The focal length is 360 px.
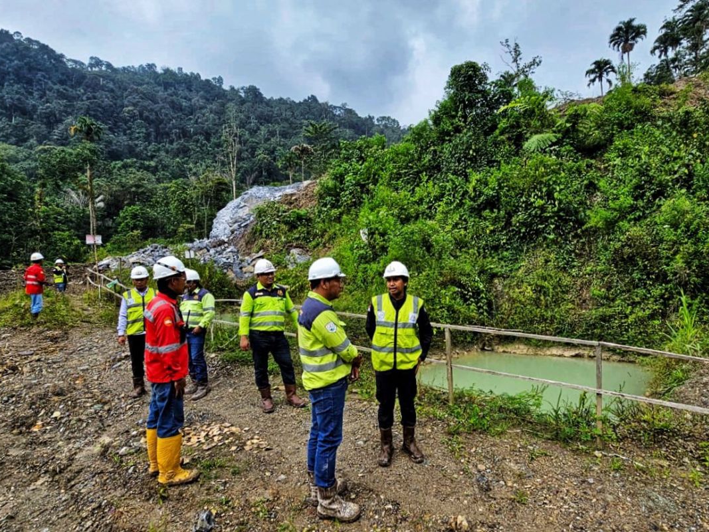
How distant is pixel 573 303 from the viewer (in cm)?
727

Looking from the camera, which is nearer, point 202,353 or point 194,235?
point 202,353

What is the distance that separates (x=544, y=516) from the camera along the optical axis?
2.51 meters

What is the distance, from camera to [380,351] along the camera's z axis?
304cm

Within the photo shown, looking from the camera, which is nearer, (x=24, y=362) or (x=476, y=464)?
(x=476, y=464)

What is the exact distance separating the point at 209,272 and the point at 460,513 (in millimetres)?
10518

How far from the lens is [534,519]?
8.18 feet

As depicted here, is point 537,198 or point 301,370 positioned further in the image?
point 537,198

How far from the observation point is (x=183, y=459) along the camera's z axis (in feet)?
11.2

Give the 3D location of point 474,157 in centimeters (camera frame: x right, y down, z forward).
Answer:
(374, -334, 1111)

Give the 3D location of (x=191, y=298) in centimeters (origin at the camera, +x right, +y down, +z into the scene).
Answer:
(-216, 43, 497)

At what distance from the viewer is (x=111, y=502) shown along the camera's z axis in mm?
2911

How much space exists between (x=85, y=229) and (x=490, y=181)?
110 ft

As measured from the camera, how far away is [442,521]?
2522 millimetres

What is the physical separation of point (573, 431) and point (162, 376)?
3.79 m

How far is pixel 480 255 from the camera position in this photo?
8.84 meters

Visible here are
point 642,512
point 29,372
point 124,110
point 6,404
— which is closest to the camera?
point 642,512

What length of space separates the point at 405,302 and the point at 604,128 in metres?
10.5

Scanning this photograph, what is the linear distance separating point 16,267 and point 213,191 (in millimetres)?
15230

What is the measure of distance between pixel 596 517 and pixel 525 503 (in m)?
0.46

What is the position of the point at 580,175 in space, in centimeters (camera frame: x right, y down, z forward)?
(581, -231, 909)

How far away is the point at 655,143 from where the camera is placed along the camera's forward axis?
8632mm

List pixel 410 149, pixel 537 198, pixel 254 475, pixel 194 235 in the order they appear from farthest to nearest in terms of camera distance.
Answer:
1. pixel 194 235
2. pixel 410 149
3. pixel 537 198
4. pixel 254 475
